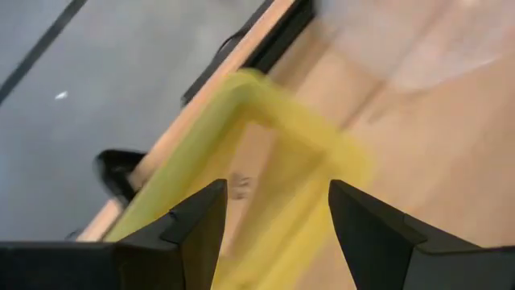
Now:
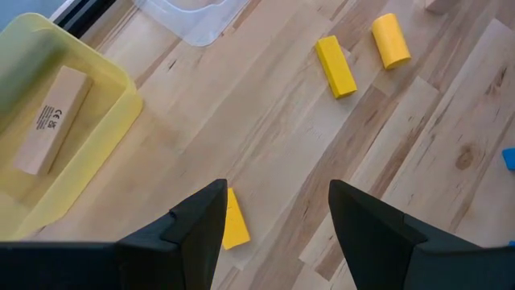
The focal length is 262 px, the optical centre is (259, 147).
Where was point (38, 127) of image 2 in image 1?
hidden
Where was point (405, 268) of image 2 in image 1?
on the gripper
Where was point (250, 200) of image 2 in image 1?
out of view
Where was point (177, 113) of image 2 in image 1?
[385, 183]
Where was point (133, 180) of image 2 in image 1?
[331, 267]
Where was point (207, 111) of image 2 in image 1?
[426, 182]
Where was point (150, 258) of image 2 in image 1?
on the gripper
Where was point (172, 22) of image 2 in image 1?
[374, 59]
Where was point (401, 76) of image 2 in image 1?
out of view
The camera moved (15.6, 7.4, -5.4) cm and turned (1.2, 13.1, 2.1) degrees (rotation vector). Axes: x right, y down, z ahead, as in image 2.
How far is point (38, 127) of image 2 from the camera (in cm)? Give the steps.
Same point in image 1: hidden, so can't triangulate
Depth by eye ≈ 27.5 cm
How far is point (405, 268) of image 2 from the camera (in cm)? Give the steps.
Same point in image 1: it moves with the camera, so can't triangulate
Depth by eye ≈ 6.1 cm
